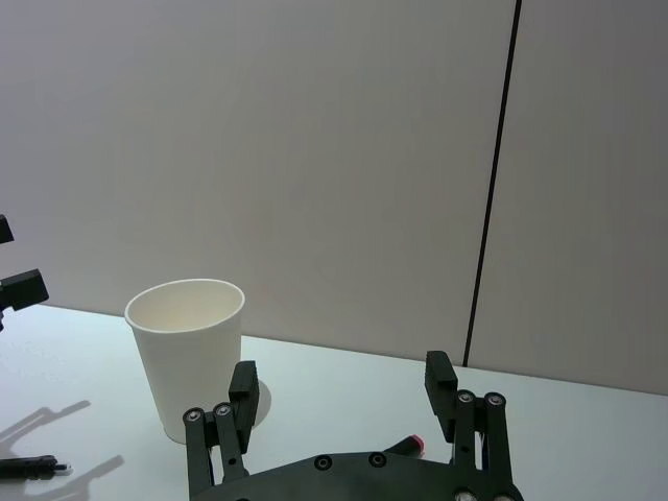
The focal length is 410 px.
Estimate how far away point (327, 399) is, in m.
0.390
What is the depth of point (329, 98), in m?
0.370
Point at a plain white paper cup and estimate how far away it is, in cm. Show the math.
Location: (184, 380)
Opposite edges: (146, 372), (240, 340)
Size in pixels = √((240 - 146)² + (372 - 340)²) = 99 px
Actual size ≈ 7.4 cm
Depth = focal length × actual size / size in pixels = 410 × 7.4 / 99 = 30.6 cm
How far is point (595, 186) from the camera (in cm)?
34.3
